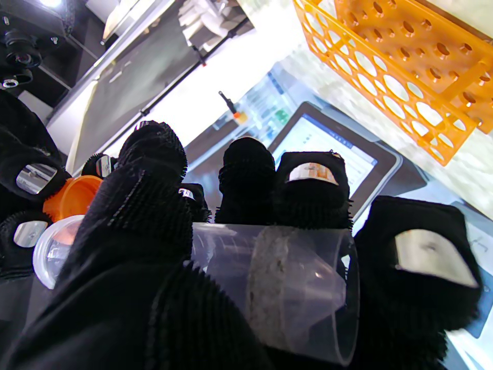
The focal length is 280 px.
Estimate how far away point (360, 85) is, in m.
0.302
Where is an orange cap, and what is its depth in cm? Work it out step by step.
Location: (68, 203)
Opposite edges: (52, 219), (96, 177)
Size in the image = √((96 − 52)² + (219 − 177)²) = 61 px
True size ≈ 2.7 cm
Distance = focal length × true size ÷ size in the image = 280 × 2.7 ÷ 61 = 12.4 cm
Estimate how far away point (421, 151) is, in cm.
45.1
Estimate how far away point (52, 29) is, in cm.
16.4
